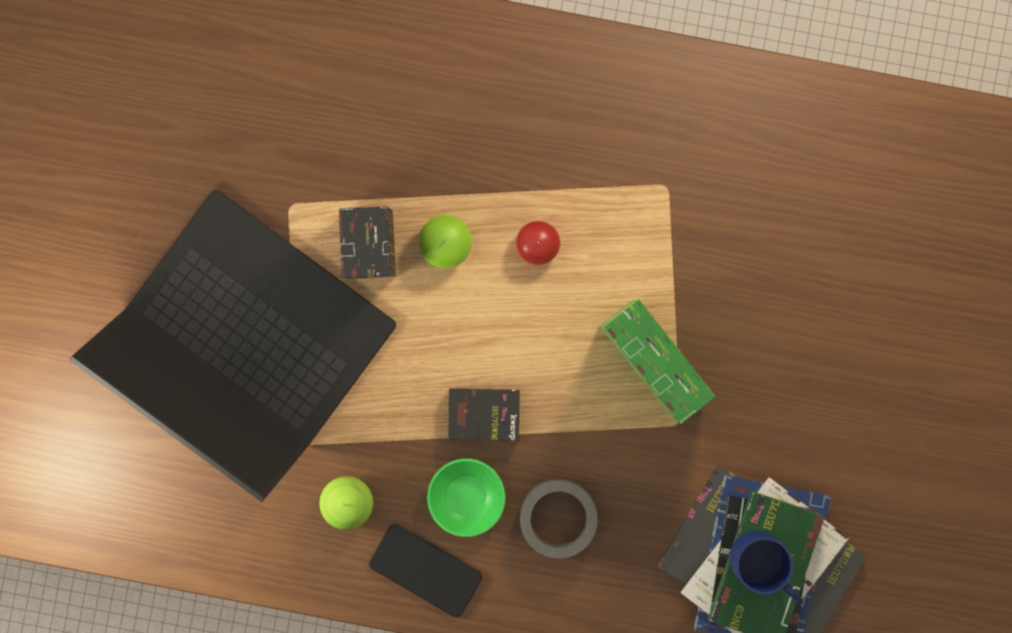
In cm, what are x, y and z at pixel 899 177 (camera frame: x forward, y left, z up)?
(378.4, -53.4, 18.8)

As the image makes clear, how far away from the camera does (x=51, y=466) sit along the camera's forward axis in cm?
378.8

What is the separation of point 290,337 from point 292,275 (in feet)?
0.274

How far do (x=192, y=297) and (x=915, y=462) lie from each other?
100.6 centimetres

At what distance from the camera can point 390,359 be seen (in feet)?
12.421

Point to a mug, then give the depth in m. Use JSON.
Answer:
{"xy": [763, 563], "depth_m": 3.684}

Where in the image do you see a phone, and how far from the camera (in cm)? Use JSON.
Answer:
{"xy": [425, 570], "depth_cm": 378.0}

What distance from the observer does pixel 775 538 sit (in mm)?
3628

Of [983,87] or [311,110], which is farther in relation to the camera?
[983,87]

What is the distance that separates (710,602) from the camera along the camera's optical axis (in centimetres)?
373.4

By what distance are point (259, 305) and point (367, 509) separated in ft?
1.024

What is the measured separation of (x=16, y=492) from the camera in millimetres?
3789

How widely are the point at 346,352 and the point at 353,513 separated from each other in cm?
22.0

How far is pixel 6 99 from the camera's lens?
12.420 ft

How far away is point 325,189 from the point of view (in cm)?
378.5

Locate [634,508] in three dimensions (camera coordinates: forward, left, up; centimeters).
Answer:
(378.7, -17.5, -26.1)

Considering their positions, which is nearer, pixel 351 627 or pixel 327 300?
pixel 327 300

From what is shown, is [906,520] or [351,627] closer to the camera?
[906,520]

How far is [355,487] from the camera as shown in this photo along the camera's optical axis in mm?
3730
